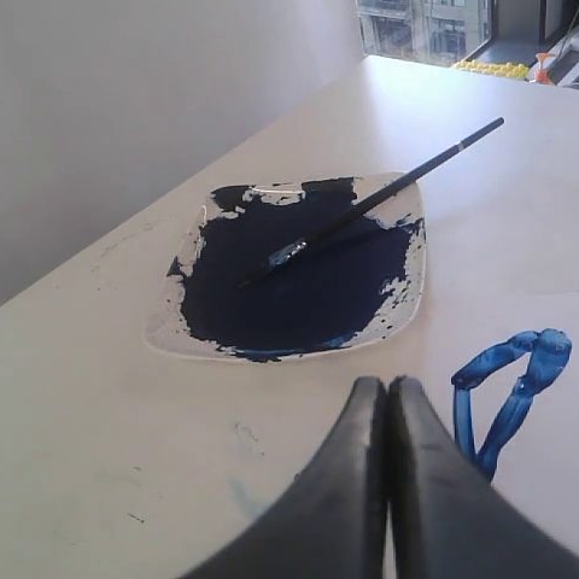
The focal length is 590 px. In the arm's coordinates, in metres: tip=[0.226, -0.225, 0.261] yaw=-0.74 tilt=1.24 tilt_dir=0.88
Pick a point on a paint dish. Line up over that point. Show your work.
Paint dish: pixel (349, 292)
Spot straight below the gripper: below the image
Offset right in the image: about -0.059 m
Offset up in the image: about 0.304 m
Image right, in the arm's axes = (cos(yaw), sin(yaw)) = (cos(-0.74), sin(-0.74)) = (0.738, -0.674)
Image up, in the arm's axes = (-sin(yaw), cos(yaw)) = (0.674, 0.738)
Move = offset right * image right + offset up * image up = -0.059 * (0.738, -0.674) + 0.304 * (0.674, 0.738) = (0.161, 0.264) m
New position = tip + move = (0.226, -0.225) + (0.161, 0.264) = (0.387, 0.039) m
Distance to move = sqrt(0.161^2 + 0.264^2) = 0.309 m
Lined up before moving (within 0.02 m)? 0.309 >= 0.02, so no
